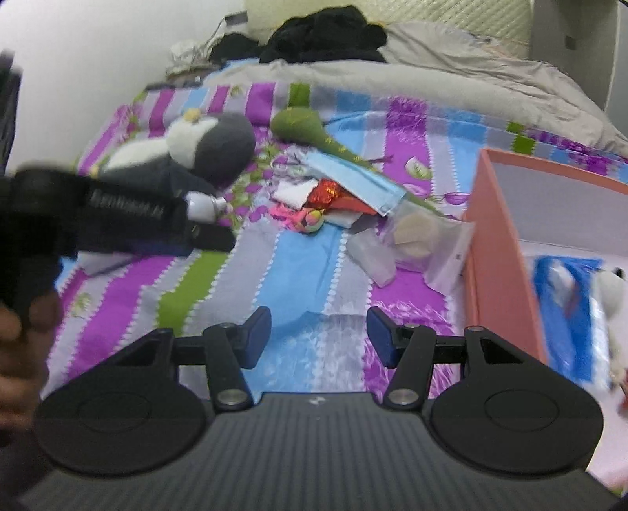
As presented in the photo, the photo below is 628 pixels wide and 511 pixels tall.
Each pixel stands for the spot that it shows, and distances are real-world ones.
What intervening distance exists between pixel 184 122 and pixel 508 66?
920mm

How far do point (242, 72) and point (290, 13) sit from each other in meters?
1.228

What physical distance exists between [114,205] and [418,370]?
4.85 inches

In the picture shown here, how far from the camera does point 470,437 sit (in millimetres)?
40

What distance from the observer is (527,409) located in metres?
0.043

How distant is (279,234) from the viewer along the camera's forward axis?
1.159 ft

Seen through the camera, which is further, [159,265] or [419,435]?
[159,265]

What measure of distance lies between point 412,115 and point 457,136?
95 millimetres

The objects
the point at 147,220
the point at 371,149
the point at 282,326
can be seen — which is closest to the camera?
the point at 147,220

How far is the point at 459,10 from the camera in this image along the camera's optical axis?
115.0cm

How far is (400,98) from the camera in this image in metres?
0.526

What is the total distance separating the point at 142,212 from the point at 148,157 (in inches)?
13.42

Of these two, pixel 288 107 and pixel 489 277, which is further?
pixel 288 107

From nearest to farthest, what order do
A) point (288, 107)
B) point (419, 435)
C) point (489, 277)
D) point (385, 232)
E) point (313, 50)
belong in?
point (419, 435), point (489, 277), point (385, 232), point (288, 107), point (313, 50)

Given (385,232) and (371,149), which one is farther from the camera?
(371,149)

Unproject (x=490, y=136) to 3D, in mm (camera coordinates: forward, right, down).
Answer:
(458, 323, -201)

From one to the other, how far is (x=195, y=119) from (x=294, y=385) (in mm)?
409

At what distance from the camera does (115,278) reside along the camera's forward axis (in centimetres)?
31.6

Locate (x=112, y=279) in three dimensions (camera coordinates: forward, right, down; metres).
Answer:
(0.314, -0.274, 0.048)

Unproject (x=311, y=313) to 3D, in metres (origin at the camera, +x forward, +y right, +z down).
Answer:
(0.259, -0.008, 0.063)

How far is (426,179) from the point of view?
41.5 cm

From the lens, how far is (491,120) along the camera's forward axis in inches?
19.00

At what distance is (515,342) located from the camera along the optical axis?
0.135 meters
